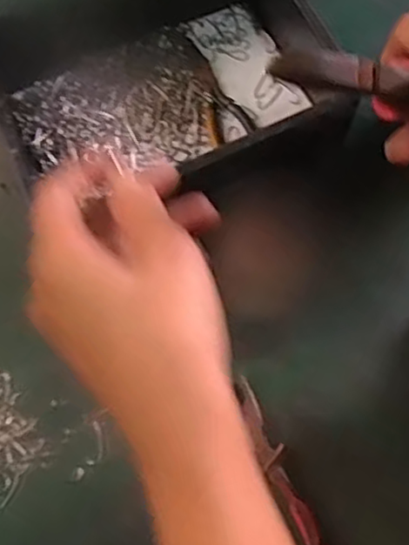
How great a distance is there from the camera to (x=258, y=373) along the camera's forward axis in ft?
2.106

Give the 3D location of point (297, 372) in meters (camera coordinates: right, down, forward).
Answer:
(0.092, 0.096, 0.644)

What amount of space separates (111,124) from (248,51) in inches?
7.18

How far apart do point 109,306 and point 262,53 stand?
1.875 ft

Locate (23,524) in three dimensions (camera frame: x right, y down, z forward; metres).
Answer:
(-0.155, 0.218, 0.633)

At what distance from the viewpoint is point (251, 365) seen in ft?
2.103

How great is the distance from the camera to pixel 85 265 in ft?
0.834

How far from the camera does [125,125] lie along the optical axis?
0.723 meters

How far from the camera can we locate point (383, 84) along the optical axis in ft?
0.754

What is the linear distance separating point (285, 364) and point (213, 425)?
1.361 feet

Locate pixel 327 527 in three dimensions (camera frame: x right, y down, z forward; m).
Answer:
(0.114, 0.229, 0.611)

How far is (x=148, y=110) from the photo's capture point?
72.5 cm

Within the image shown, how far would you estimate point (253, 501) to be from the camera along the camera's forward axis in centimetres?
24.2

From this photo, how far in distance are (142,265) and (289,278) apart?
0.409 metres

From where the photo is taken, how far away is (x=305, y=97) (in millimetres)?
713

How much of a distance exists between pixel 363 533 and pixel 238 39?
54.1 centimetres

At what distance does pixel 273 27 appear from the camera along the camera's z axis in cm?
75.3

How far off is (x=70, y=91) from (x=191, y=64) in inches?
5.53
